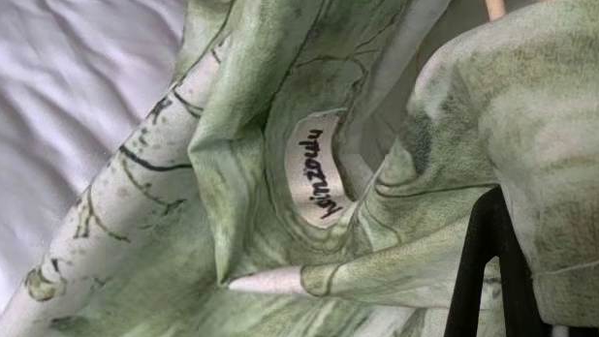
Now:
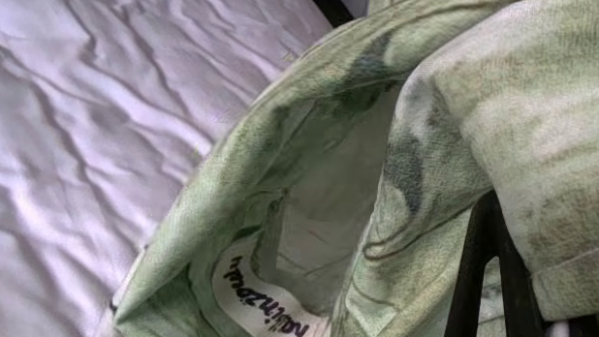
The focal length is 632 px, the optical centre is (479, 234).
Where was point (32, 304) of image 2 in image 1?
[3, 146]
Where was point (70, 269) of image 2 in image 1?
[42, 109]
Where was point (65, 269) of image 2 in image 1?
[37, 109]
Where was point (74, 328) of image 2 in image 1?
[56, 174]
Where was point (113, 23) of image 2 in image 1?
out of view
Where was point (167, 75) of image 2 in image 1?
out of view
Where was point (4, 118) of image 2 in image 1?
out of view
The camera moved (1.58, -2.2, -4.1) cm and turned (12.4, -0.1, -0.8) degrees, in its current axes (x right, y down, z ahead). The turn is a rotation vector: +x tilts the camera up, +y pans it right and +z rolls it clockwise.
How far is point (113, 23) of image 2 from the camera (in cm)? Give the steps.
Match in image 1: out of view, so can't triangulate
Estimated depth ≈ 67.3 cm
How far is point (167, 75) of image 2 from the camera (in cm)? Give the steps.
Match in image 1: out of view, so can't triangulate
Estimated depth ≈ 66.0 cm
